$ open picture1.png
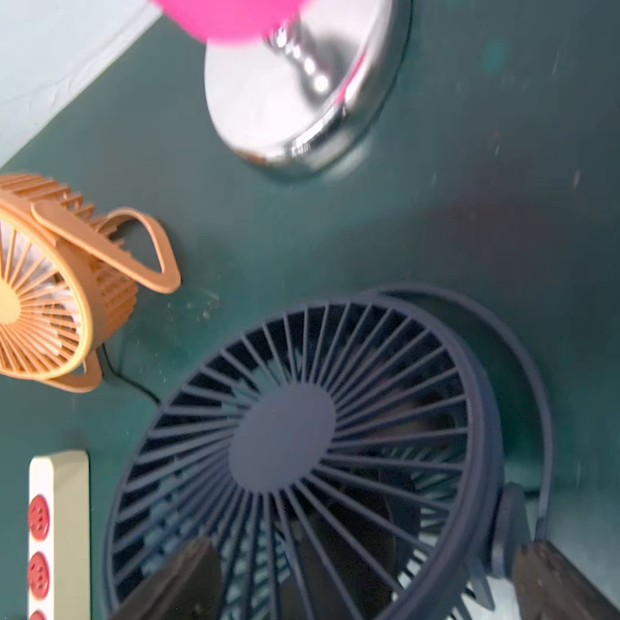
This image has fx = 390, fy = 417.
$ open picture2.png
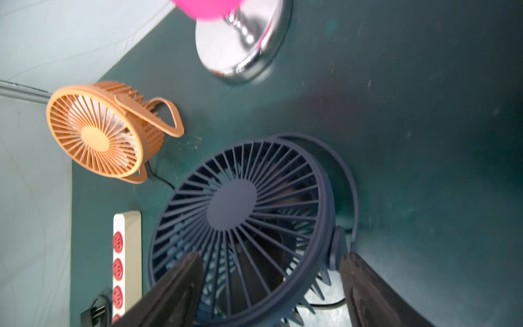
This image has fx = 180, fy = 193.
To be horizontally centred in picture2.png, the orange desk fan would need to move right.
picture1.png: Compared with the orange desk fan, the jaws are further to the right in the image.
